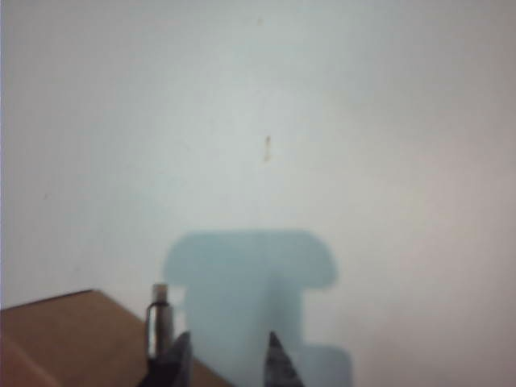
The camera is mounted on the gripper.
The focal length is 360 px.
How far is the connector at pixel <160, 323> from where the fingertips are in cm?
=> Distance from the claw tips to the connector at pixel <160, 323> is estimated at 4.1 cm.
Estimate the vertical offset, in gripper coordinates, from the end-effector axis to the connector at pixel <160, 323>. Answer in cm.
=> The up/down offset of the connector at pixel <160, 323> from the tool axis, in the gripper's frame, is 2.0 cm down.
